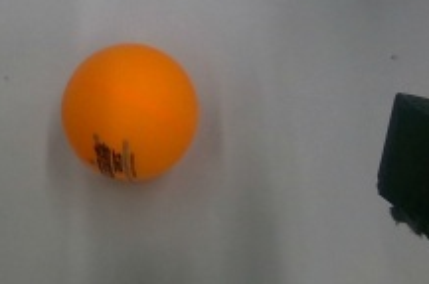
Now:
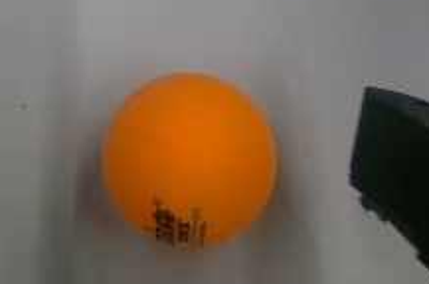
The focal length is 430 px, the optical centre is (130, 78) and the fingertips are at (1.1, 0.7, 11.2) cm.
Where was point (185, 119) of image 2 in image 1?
[118, 73]
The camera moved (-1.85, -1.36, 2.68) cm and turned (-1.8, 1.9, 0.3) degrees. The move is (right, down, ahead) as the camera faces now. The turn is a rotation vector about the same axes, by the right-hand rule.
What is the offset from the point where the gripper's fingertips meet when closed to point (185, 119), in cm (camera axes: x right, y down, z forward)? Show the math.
Match in image 1: (118, 73)
Lens distortion: small
Without the rotation = (118, 73) rotated by (1.8, -1.9, -0.3) degrees = (104, 60)
Parallax in x = 104 - 185 = -81 px
Pixels from centre = 104 - 130 = -26 px
Depth = (focal length * move right - pixels from centre * move ahead) / parallax = (430 * (-1.85) - (-26) * 2.68) / (-81) = (-795.5 - (-69.68)) / (-81) = -725.82 / (-81) = 9.0 cm
Right of the camera = (x - centre x) * depth / focal length = (185 - 130) * 9.0 / 430 = 1.2 cm
Down from the camera = (y - centre y) * depth / focal length = (119 - 78) * 9.0 / 430 = 0.9 cm
Offset = (right, down, depth) - fingertips = (1.2, 0.9, 9.0) - (1.1, 0.7, 11.2) = (0.1, 0.2, -2.2) cm
Between the fingers? yes
